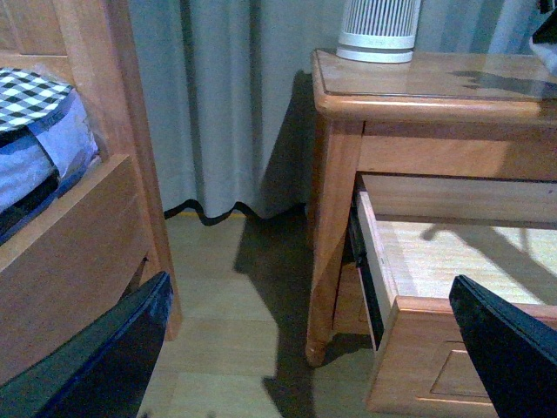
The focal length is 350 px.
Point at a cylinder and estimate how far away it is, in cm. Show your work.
Location: (379, 26)
Opposite edges: (340, 31), (416, 31)
Span in pixels = 416 - 340 = 76 px
Real span: about 12.1 cm
Distance from the camera = focal length * real span / span in pixels = 350 * 12.1 / 76 = 55.7 cm
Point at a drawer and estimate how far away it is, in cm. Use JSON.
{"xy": [383, 279], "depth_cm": 26.8}
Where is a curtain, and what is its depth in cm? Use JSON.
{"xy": [218, 104], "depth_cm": 82.9}
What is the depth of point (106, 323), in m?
0.076
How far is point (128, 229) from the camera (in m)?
0.470
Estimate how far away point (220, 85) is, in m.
0.810
